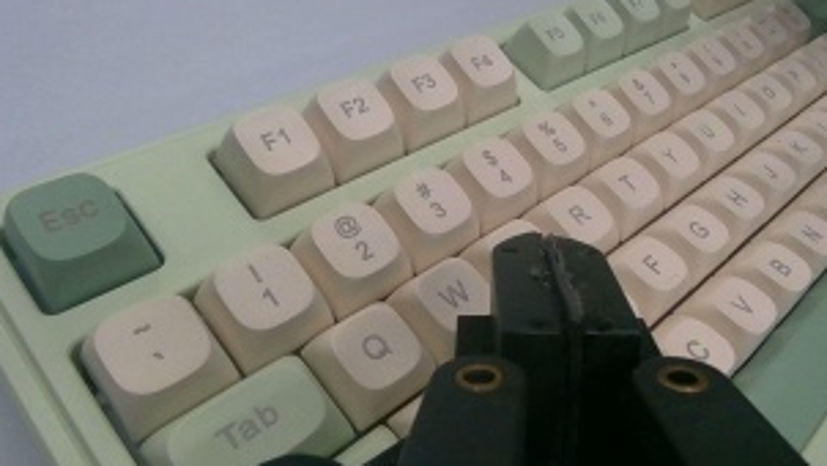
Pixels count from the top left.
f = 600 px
Going straight from the Tab key at pixel (250, 431) to the Esc key at pixel (72, 234) covers 4 centimeters.
The breadth of the Esc key at pixel (72, 234) is about 2 centimeters.
The range from the camera to the Esc key at pixel (72, 234) is 9 centimeters.
